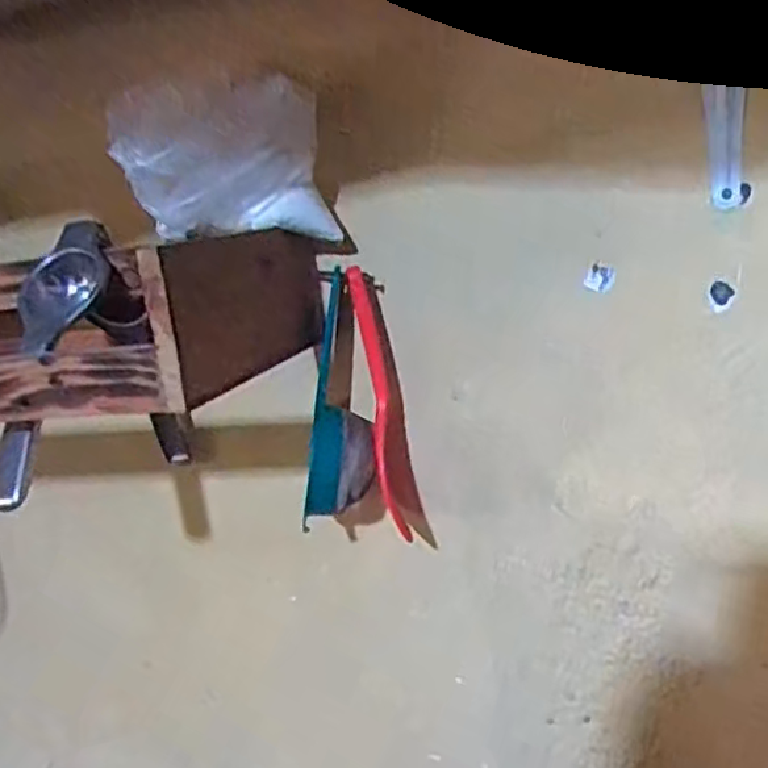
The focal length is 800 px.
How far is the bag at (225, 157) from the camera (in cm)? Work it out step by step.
Edge pixels: (107, 148), (317, 148)
Actual span ~ 14.0 cm
Span in pixels = 317 - 107 = 210 px
Depth = focal length * actual span / span in pixels = 800 * 14.0 / 210 = 53.3 cm
